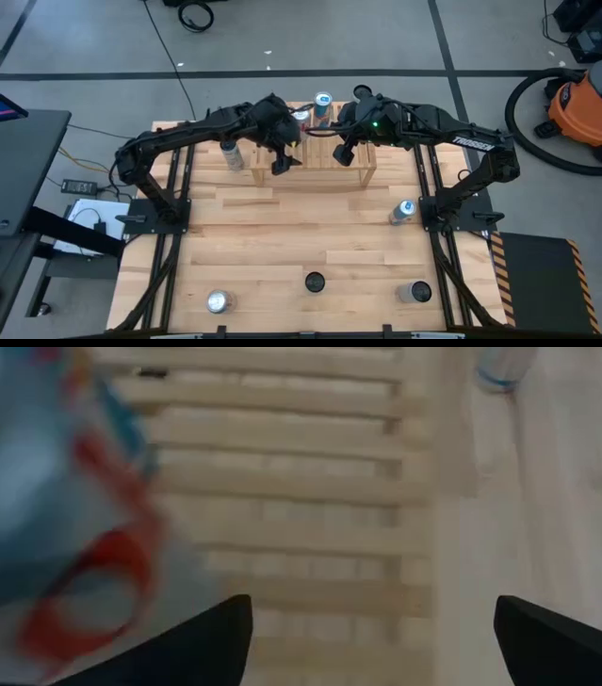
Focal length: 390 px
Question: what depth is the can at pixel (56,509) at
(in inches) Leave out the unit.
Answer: 3.8

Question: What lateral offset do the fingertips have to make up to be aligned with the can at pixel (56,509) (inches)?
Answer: left 3.2

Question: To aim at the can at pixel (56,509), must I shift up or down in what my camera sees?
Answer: up

